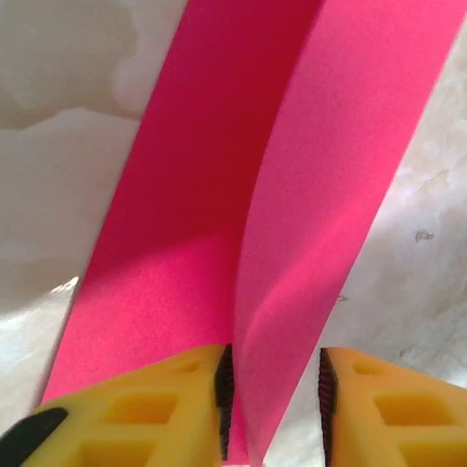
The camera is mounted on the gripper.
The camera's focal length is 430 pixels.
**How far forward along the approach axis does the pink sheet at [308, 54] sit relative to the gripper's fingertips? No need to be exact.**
Approximately 2 inches

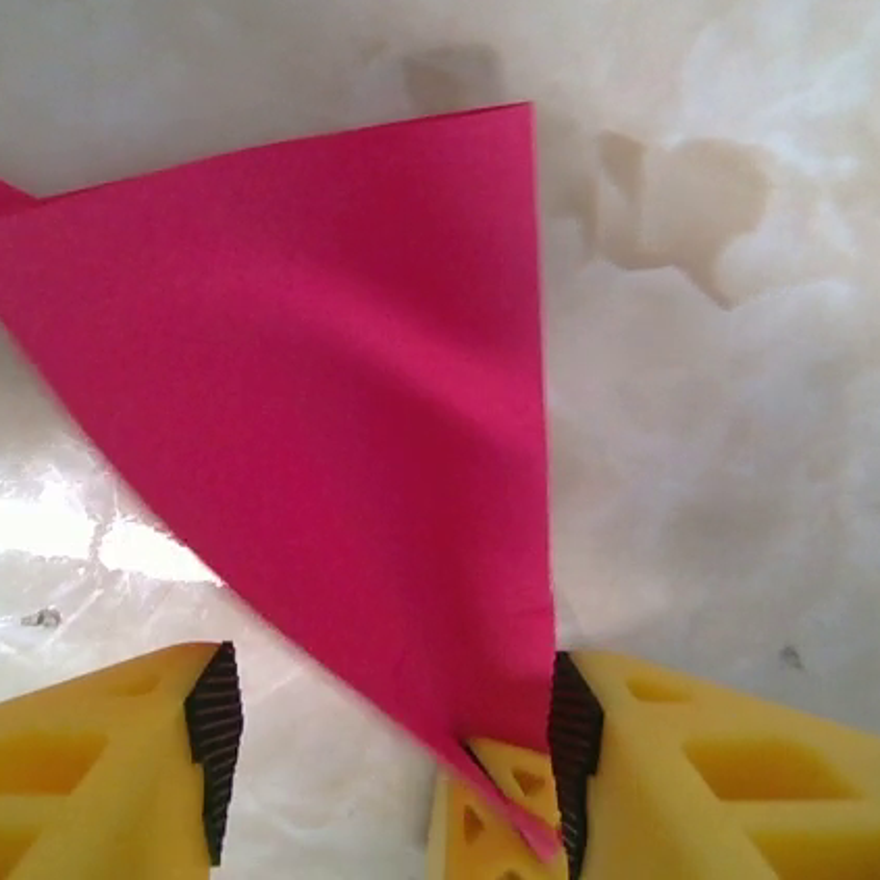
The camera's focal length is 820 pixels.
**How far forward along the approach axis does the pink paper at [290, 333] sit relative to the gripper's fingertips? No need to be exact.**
Approximately 2 inches

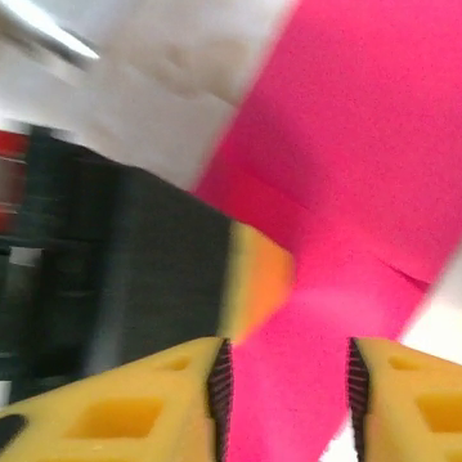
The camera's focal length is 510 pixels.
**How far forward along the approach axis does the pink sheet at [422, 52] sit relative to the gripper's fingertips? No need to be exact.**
Approximately 4 inches

